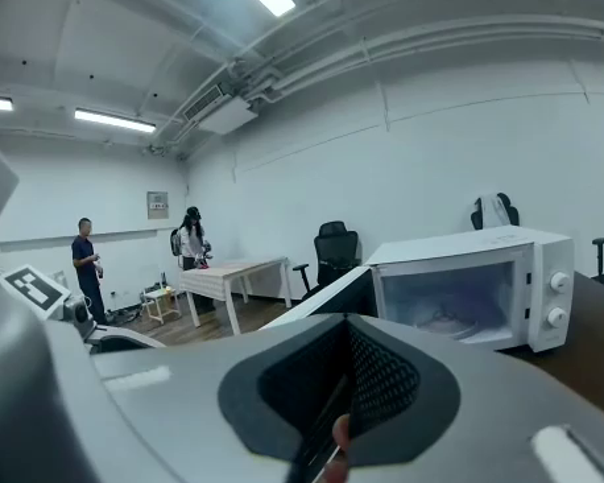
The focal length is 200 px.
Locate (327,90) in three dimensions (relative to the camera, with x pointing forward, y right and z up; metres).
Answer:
(2.195, 0.256, 1.981)

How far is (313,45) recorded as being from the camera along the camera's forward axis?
1.79 metres

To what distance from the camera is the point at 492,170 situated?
1279 mm

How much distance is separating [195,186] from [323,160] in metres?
3.21

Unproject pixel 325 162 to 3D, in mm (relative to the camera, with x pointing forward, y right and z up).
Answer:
(2339, 262, 968)

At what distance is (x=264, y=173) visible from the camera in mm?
2942

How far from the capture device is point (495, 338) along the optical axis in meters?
0.28

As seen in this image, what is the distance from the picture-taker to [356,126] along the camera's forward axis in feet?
6.69

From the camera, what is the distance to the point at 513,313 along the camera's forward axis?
26.1cm

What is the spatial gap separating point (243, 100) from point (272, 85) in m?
0.51

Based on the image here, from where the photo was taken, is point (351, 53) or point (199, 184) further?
point (199, 184)

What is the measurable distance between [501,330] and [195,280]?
270.3 centimetres

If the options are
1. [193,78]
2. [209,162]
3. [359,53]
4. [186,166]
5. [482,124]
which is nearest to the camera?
[482,124]

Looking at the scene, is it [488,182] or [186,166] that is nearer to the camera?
[488,182]

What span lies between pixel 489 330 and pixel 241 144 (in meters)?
3.73

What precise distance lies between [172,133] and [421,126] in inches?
171.86

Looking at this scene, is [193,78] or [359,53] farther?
[193,78]

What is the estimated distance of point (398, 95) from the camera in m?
1.70

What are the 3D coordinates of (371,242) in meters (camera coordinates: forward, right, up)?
(2.122, 0.761, -0.015)

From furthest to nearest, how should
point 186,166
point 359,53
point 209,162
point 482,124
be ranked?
1. point 186,166
2. point 209,162
3. point 359,53
4. point 482,124

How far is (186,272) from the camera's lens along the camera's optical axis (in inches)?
99.00

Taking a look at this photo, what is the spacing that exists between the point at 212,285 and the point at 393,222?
2043 millimetres

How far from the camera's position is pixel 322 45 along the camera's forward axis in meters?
1.78
